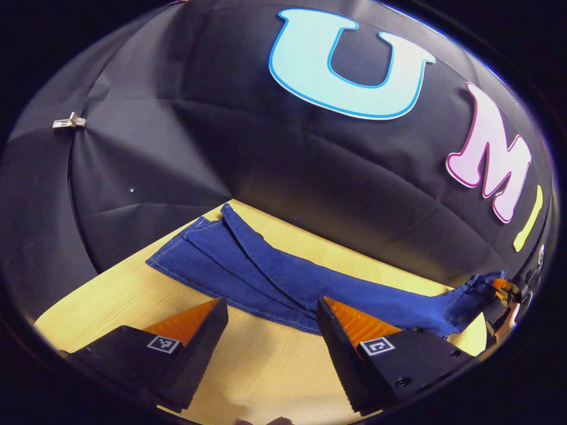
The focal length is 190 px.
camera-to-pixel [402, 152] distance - 0.272 m.
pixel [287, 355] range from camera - 0.190 m.
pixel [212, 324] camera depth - 0.099 m.
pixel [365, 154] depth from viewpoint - 0.304 m.
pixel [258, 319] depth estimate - 0.241 m.
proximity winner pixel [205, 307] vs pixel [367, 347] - Pixel [367, 347].
